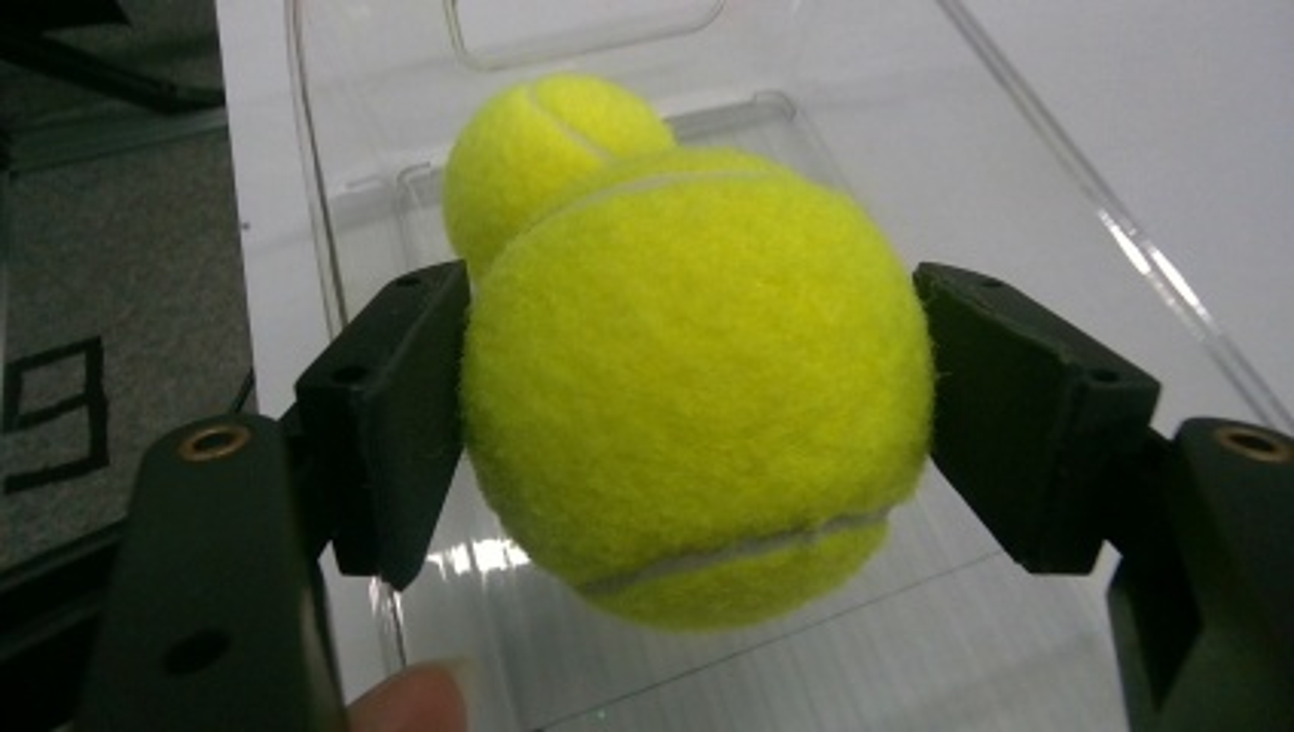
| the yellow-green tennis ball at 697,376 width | 0.066 m |
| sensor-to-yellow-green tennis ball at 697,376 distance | 0.080 m |
